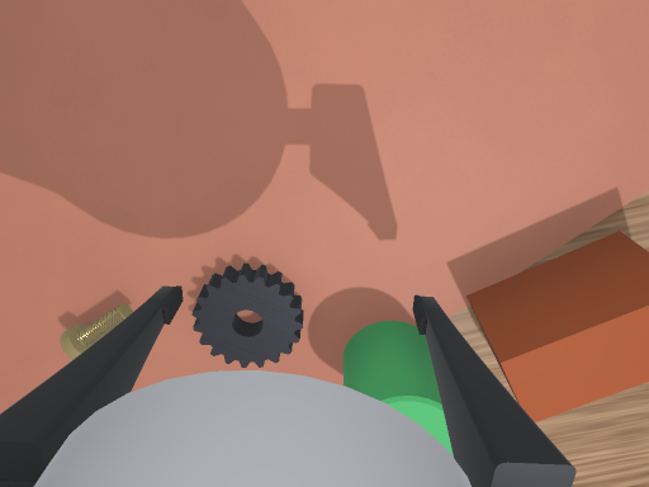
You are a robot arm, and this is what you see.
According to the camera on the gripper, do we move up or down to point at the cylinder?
Down
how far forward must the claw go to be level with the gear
2.4 centimeters
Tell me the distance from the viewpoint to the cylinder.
18.1 centimeters
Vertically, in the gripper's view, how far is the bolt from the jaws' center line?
3.0 centimeters down
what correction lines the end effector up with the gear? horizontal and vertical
2.6 centimeters left and 3.1 centimeters down
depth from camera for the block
16.7 centimeters
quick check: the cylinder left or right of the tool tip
Right
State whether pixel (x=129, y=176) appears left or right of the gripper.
Left
